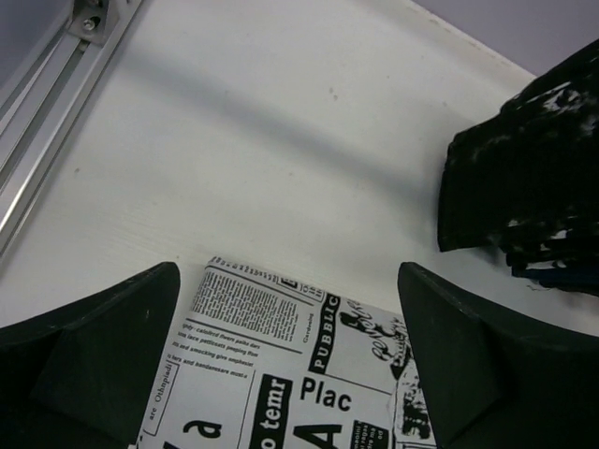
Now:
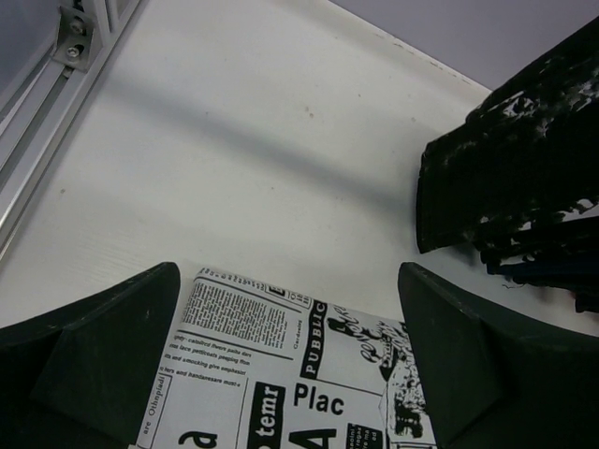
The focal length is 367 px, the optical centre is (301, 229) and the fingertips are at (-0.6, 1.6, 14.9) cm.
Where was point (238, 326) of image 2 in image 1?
[248, 317]
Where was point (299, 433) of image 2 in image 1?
[303, 427]
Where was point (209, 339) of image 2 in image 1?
[217, 329]
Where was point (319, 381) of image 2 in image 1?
[327, 376]
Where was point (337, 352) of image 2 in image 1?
[348, 347]
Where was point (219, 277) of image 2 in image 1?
[230, 267]
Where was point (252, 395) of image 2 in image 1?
[258, 387]
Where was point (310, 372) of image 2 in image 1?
[318, 367]
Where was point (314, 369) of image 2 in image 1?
[323, 363]
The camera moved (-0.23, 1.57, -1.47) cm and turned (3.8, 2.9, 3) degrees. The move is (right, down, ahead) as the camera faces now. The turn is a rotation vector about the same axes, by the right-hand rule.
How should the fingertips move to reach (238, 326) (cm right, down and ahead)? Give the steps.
Same point in image 1: (248, 317)
Lens distortion: small
Corrected for the turn = (248, 317) rotated by (-3.8, -2.9, -3) degrees = (233, 347)
Shift in y = 347 - 326 = 21 px
Pixels from centre = 347 - 229 = 118 px
Depth = (focal length * move down - pixels from centre * move ahead) / shift = (367 * 1.57 - 118 * (-1.47)) / 21 = (576.19 - (-173.46)) / 21 = 749.65 / 21 = 35.7 cm
Right of the camera = (x - centre x) * depth / focal length = (238 - 301) * 35.7 / 367 = -6.1 cm
Down from the camera = (y - centre y) * depth / focal length = (326 - 229) * 35.7 / 367 = 9.4 cm
Offset = (right, down, depth) - fingertips = (-6.1, 9.4, 35.7) - (-0.6, 1.6, 14.9) = (-5.5, 7.8, 20.8) cm
Between the fingers? no
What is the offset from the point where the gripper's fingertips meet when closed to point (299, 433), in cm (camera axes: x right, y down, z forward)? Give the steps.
Same point in image 1: (303, 427)
Lens distortion: small
Corrected for the turn = (303, 427) rotated by (-3.8, -2.9, -3) degrees = (296, 460)
Shift in y = 460 - 433 = 27 px
Pixels from centre = 460 - 229 = 231 px
Depth = (focal length * move down - pixels from centre * move ahead) / shift = (367 * 1.57 - 231 * (-1.47)) / 27 = (576.19 - (-339.57)) / 27 = 915.76 / 27 = 33.9 cm
Right of the camera ≈ -0.3 cm
Down from the camera ≈ 19.1 cm
Offset = (right, down, depth) - fingertips = (-0.3, 19.1, 33.9) - (-0.6, 1.6, 14.9) = (0.3, 17.5, 19.0) cm
Between the fingers? no
